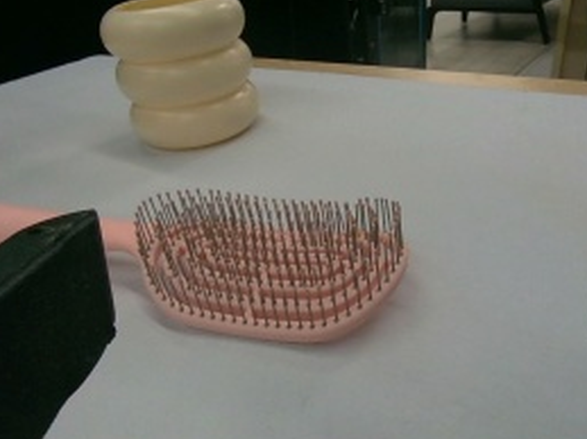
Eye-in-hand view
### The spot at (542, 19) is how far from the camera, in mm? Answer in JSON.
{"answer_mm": 3018}

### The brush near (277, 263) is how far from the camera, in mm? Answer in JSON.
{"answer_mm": 212}

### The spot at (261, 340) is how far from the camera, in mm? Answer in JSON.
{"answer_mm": 197}

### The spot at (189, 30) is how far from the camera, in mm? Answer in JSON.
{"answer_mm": 333}

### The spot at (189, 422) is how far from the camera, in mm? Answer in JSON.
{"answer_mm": 168}

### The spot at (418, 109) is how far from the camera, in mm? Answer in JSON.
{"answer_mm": 388}

